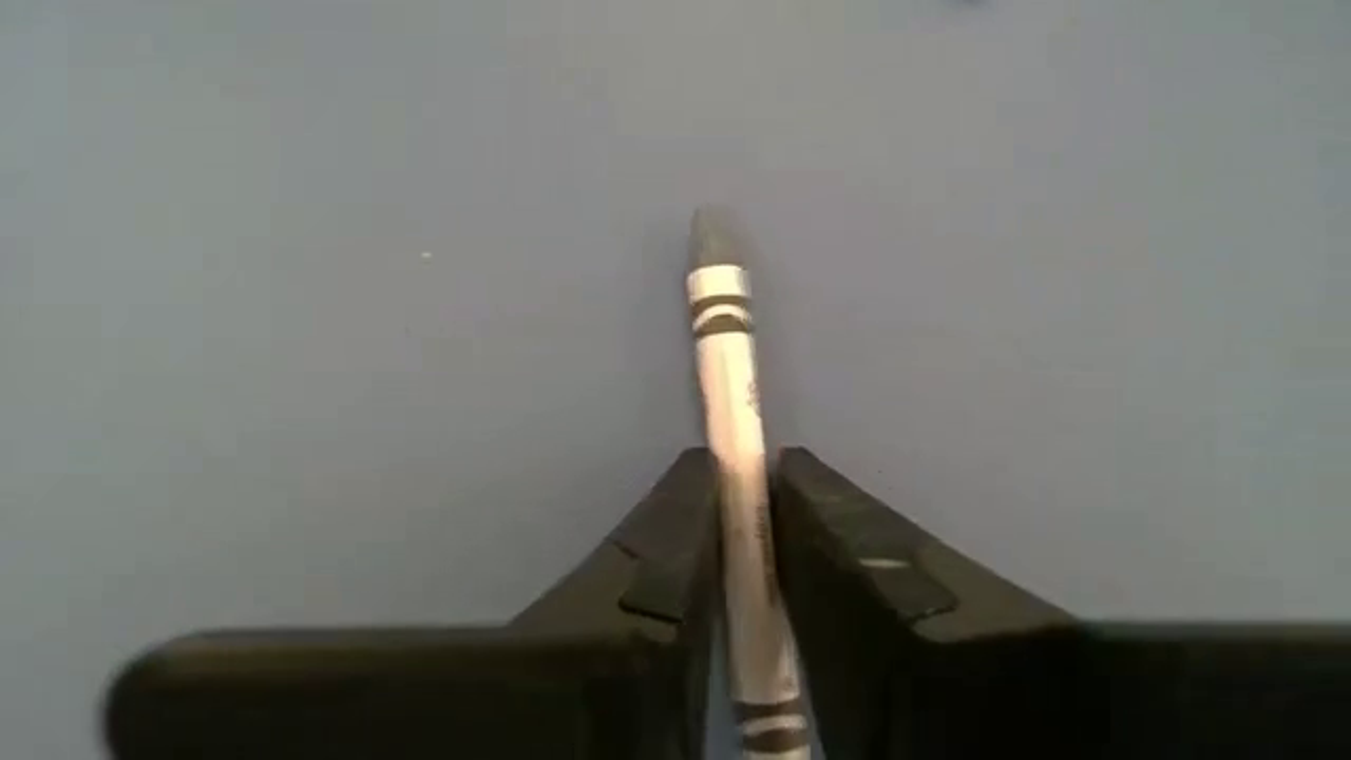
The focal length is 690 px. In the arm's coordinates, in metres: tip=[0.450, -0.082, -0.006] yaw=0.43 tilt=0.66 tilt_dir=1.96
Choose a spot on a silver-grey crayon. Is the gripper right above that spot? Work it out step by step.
Silver-grey crayon: pixel (722, 359)
Going straight down, the gripper lands at: (741, 493)
Offset right in the image ≈ -0.004 m
Offset up in the image ≈ 0.017 m
Image right, in the arm's axes = (cos(yaw), sin(yaw)) = (cos(0.43), sin(0.43)) = (0.909, 0.417)
Image up, in the arm's axes = (-sin(yaw), cos(yaw)) = (-0.417, 0.909)
Move = offset right × image right + offset up × image up = -0.004 × (0.909, 0.417) + 0.017 × (-0.417, 0.909) = (-0.011, 0.014) m
Target = tip + move = (0.450, -0.082) + (-0.011, 0.014) = (0.439, -0.068) m
Distance to move = √((-0.011)² + 0.014²) = 0.018 m
Lined up (within 0.02 m)? 0.018 < 0.02, so yes
